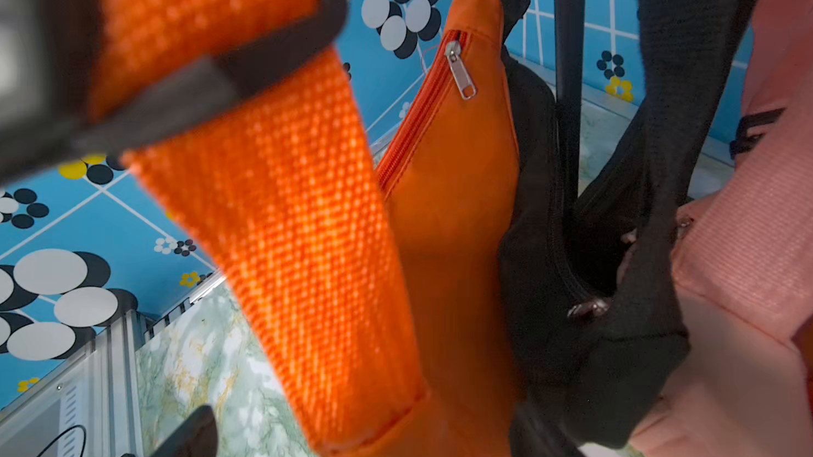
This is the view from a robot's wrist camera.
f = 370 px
Along the approach axis, how far is the pink bag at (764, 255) ahead of the jaws? [millimeters] Digits only. -> 44
wrist view, how much up or down to line the jaws with the pink bag? [millimeters] Digits only. Count down as positive. -> -21
What's the horizontal offset of the pink bag from the tool tip in this view? [millimeters] Digits only. Positive means right. -> +137
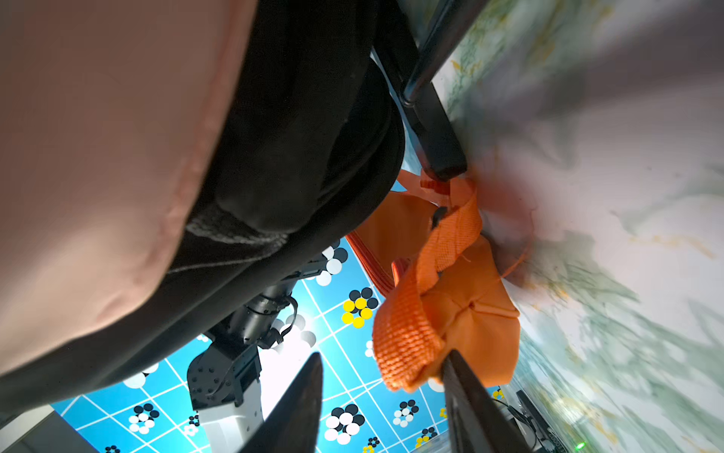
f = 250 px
wrist view, how much up or down to line the jaws with the orange webbing at (408, 343)? [millimeters] Digits only. Count down as positive. -> -7
What's the horizontal offset of the orange webbing at (408, 343) from the tool tip in this view? [millimeters] Digits only. Positive means right. -> +12
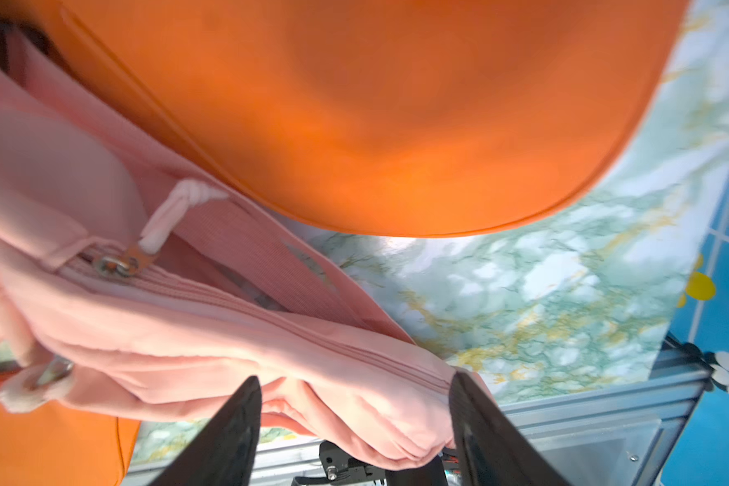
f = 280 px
wrist view, how much up or down to line the jaws with the pink bag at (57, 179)? [millimeters] Digits only. Use signs: + is down. -> -58
What's the horizontal offset of the pink bag from the tool tip in this view? [millimeters] Digits only. Count right as positive. -> -111
